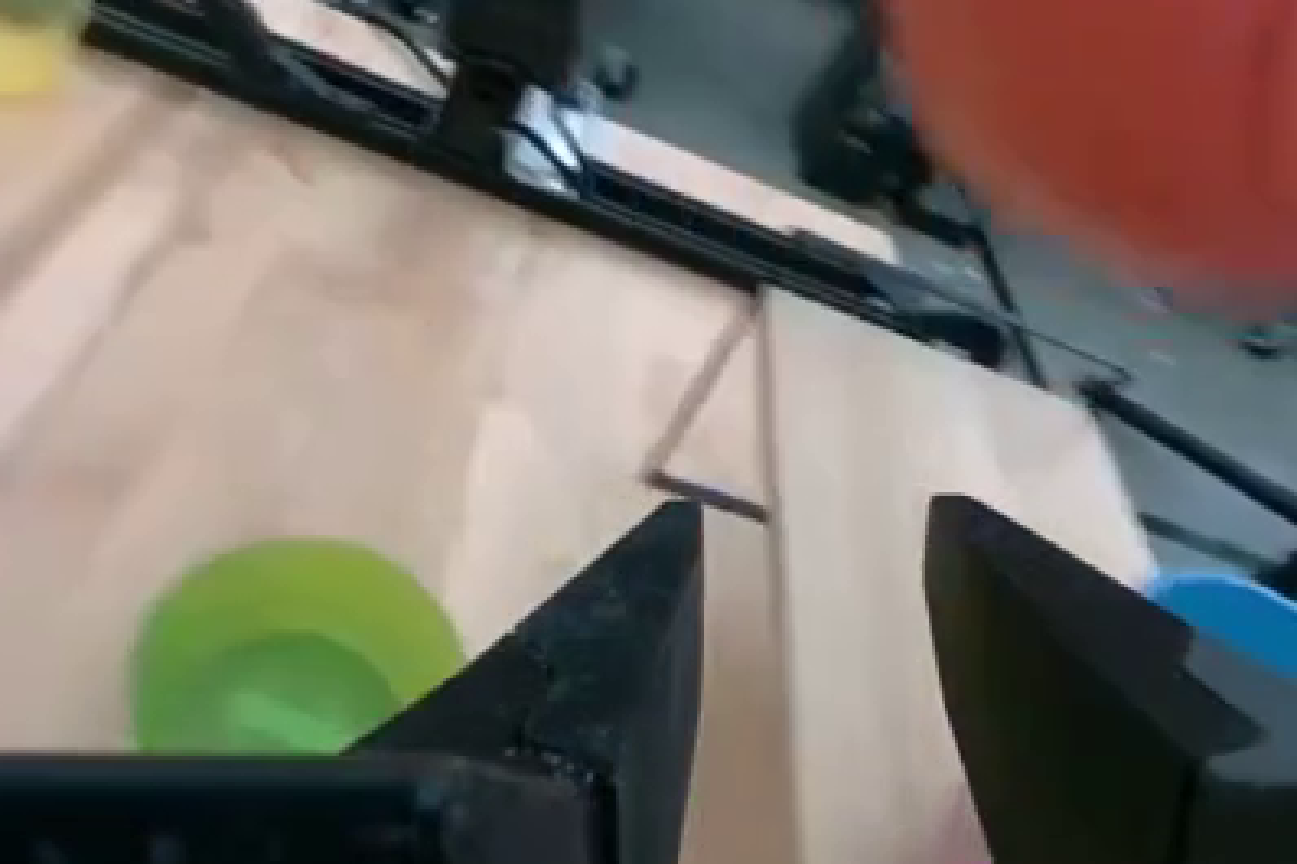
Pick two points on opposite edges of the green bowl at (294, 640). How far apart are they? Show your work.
Actual span: about 11.5 cm
Edge pixels: (138, 647), (461, 647)
Apparent span = 461 - 138 = 323 px
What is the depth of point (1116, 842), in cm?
6.7
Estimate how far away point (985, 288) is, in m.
3.087
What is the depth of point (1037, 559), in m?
0.090
